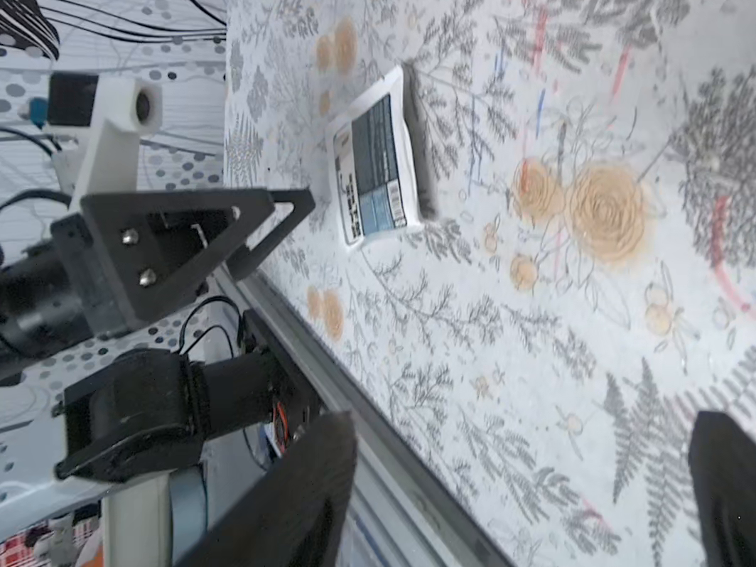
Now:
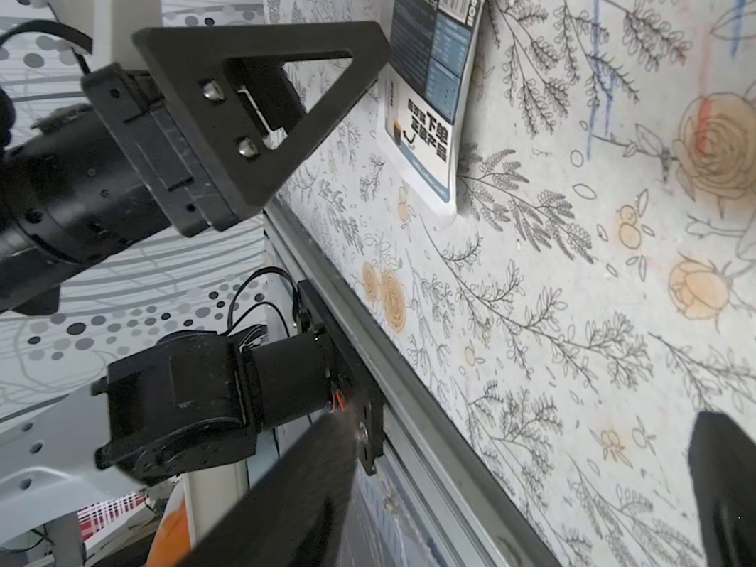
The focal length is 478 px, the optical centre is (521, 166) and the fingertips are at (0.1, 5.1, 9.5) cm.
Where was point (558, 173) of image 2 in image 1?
[452, 205]
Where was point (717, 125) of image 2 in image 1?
[530, 175]
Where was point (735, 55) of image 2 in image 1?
[537, 137]
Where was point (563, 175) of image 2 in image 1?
[455, 206]
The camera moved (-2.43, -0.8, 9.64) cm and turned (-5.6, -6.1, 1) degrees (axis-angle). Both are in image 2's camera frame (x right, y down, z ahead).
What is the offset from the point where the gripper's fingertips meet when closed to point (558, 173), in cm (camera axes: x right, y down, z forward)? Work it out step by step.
Match in image 1: (452, 205)
Lens distortion: small
With the camera's turn undone = (452, 205) rotated by (5.6, 6.1, -1) degrees = (504, 159)
Shift in x = 504 - 558 = -54 px
Pixels from centre = 504 - 521 = -17 px
Depth = (focal length * move right - pixels from centre * move ahead) / shift = (478 * (-2.43) - (-17) * 9.64) / (-54) = (-1161.54 - (-163.88)) / (-54) = -997.66 / (-54) = 18.5 cm
Right of the camera = (x - centre x) * depth / focal length = (558 - 521) * 18.5 / 478 = 1.4 cm
Down from the camera = (y - centre y) * depth / focal length = (173 - 166) * 18.5 / 478 = 0.3 cm
From the fingertips = (right, down, depth) - fingertips = (1.4, 0.3, 18.5) - (0.1, 5.1, 9.5) = (1.3, -4.8, 9.0) cm
Would the fingertips close on that exact spot? no
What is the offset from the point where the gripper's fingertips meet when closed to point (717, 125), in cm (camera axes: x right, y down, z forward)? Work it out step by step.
Match in image 1: (530, 175)
Lens distortion: small
With the camera's turn undone = (530, 175) rotated by (5.6, 6.1, -1) degrees = (581, 127)
Shift in x = 581 - 717 = -136 px
Pixels from centre = 581 - 521 = 60 px
Depth = (focal length * move right - pixels from centre * move ahead) / shift = (478 * (-2.43) - 60 * 9.64) / (-136) = (-1161.54 - 578.4) / (-136) = -1739.94 / (-136) = 12.8 cm
Right of the camera = (x - centre x) * depth / focal length = (717 - 521) * 12.8 / 478 = 5.2 cm
Down from the camera = (y - centre y) * depth / focal length = (125 - 166) * 12.8 / 478 = -1.1 cm
From the fingertips = (right, down, depth) - fingertips = (5.2, -1.1, 12.8) - (0.1, 5.1, 9.5) = (5.1, -6.2, 3.3) cm
Would the fingertips close on that exact spot? no
